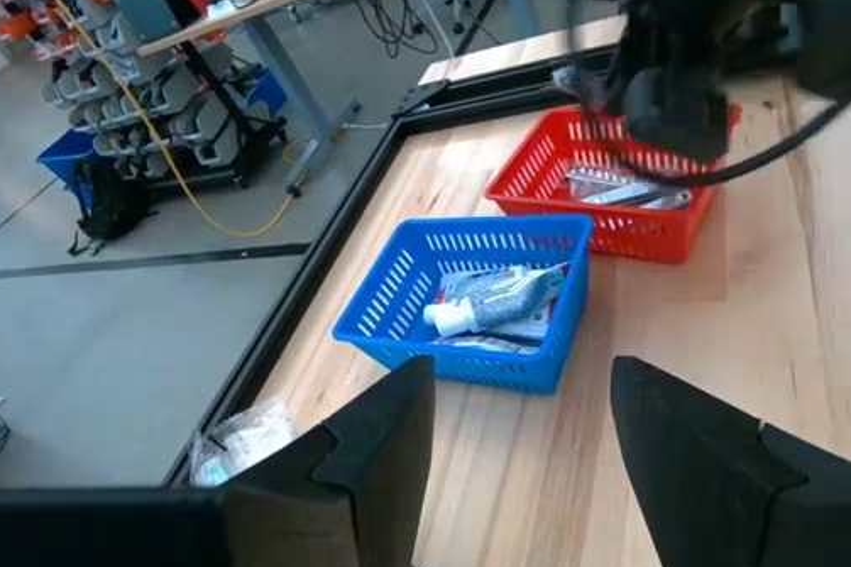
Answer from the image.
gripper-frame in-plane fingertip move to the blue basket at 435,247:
Left: 4.3cm / down: 5.8cm
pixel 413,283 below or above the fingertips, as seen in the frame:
Above
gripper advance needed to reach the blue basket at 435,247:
31.0cm
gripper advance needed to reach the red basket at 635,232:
25.2cm
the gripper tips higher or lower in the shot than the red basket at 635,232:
Lower
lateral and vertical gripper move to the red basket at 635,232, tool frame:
Right: 9.2cm / down: 3.2cm
